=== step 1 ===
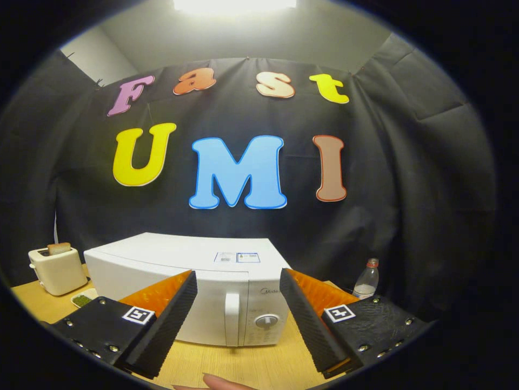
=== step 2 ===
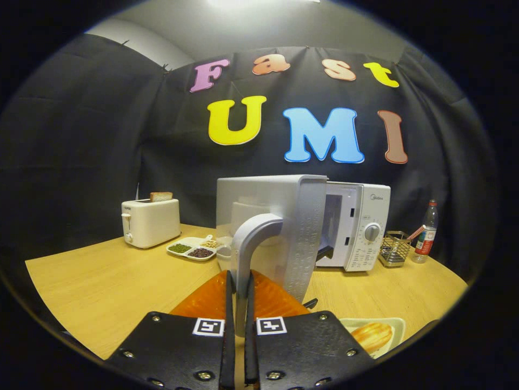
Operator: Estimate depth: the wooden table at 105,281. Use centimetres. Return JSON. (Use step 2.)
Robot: {"value_cm": 22.6}
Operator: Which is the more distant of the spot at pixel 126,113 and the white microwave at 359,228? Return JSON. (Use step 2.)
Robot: {"value": "spot at pixel 126,113"}
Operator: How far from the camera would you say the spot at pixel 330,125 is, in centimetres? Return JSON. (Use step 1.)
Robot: {"value_cm": 68.9}
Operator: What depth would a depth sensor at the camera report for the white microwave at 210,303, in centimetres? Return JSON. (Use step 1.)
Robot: {"value_cm": 21.9}
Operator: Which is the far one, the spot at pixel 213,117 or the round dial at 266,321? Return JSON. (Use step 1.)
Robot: {"value": "spot at pixel 213,117"}
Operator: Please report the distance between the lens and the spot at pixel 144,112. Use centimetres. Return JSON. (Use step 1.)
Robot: {"value_cm": 63.0}
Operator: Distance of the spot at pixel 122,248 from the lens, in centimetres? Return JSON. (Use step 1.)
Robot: {"value_cm": 28.4}
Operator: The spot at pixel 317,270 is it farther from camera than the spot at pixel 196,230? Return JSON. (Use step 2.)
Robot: {"value": false}
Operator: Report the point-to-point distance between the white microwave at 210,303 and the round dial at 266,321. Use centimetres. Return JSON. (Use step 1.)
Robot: {"value_cm": 10.4}
